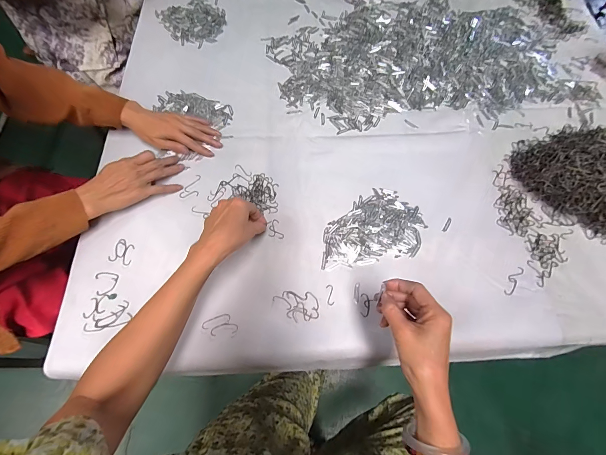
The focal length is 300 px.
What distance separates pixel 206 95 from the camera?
0.666 m

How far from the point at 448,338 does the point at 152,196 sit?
513 mm

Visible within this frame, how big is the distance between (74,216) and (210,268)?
26.6cm

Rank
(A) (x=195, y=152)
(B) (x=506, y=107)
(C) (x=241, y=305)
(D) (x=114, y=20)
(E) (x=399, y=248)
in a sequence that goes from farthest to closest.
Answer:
1. (D) (x=114, y=20)
2. (B) (x=506, y=107)
3. (A) (x=195, y=152)
4. (E) (x=399, y=248)
5. (C) (x=241, y=305)

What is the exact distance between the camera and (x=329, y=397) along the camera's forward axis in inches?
45.27

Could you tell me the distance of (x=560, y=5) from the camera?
81.3 centimetres

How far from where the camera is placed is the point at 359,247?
1.680ft

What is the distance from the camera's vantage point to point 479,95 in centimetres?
67.8

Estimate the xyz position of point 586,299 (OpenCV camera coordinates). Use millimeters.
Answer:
(469, 119, 494)

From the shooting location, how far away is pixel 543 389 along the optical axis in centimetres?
118.6

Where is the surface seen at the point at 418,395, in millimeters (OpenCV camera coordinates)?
(118, 172, 306)

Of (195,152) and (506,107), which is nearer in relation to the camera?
(195,152)

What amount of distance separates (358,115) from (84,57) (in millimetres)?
808

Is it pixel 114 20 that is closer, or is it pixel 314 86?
pixel 314 86

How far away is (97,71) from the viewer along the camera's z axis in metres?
0.865

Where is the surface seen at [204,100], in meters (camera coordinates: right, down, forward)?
(-0.215, -0.277, 0.650)

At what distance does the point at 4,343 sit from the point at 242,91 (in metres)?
0.712

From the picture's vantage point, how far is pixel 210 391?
1048 mm

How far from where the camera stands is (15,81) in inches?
20.39

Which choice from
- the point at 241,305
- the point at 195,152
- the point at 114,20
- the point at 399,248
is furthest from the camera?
the point at 114,20

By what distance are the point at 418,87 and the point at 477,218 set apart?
328mm

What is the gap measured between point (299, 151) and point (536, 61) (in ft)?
2.080

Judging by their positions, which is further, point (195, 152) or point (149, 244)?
point (195, 152)
